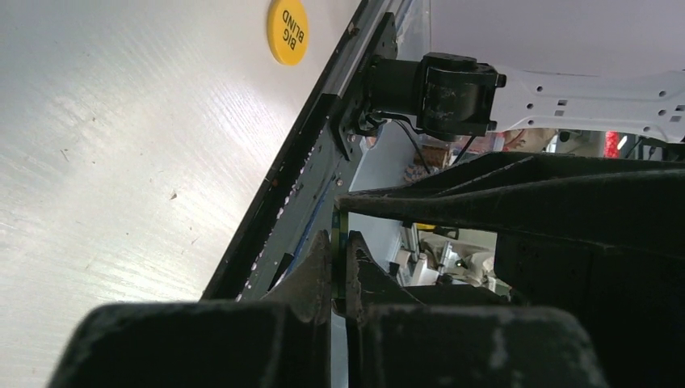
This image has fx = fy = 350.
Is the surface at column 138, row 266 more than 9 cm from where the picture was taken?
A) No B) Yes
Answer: B
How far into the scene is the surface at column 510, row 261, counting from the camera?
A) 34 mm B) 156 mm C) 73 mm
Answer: B
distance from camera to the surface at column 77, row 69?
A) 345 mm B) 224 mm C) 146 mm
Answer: C
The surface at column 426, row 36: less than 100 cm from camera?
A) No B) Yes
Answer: B
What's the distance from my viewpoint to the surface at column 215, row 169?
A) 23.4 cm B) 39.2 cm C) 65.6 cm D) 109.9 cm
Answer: A
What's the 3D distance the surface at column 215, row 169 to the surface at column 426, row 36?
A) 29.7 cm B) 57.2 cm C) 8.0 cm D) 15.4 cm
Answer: B
